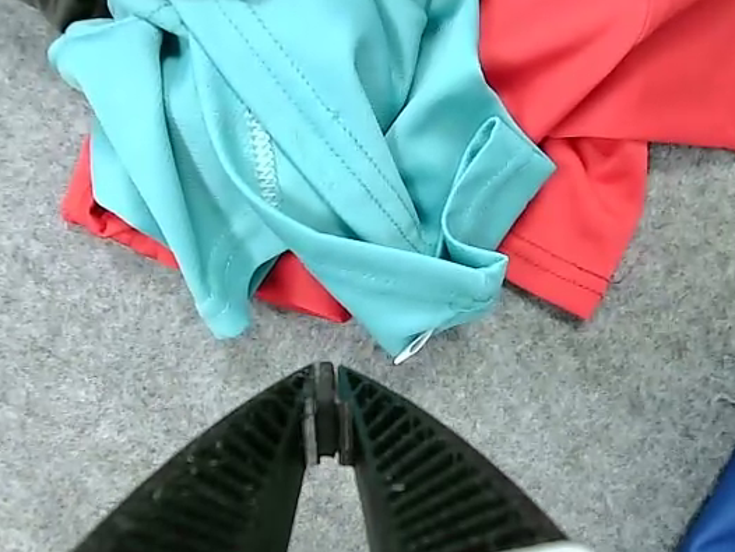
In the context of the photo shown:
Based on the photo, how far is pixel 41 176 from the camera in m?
0.24

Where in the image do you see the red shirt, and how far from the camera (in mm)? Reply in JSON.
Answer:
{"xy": [586, 63], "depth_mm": 213}

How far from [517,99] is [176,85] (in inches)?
4.45

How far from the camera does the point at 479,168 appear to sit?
0.21m

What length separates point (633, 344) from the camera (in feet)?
0.84

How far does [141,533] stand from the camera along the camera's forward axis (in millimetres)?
85

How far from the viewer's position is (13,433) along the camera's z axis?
249 mm

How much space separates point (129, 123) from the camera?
0.18 m

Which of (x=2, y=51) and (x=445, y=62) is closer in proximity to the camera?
(x=445, y=62)

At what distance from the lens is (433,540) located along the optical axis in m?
0.09

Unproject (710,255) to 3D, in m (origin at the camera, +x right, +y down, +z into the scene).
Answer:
(0.136, -0.008, 0.256)

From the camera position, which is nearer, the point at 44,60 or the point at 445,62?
the point at 445,62

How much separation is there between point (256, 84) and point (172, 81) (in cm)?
2.6

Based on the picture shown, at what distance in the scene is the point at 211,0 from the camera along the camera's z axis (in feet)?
0.58

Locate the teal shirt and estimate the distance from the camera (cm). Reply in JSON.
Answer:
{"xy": [336, 146], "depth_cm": 18.6}

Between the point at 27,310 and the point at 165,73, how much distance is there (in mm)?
120

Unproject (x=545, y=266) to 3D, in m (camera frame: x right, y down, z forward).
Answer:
(0.069, -0.004, 0.247)

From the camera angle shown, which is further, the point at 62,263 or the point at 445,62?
the point at 62,263

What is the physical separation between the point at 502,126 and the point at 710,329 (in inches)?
5.01
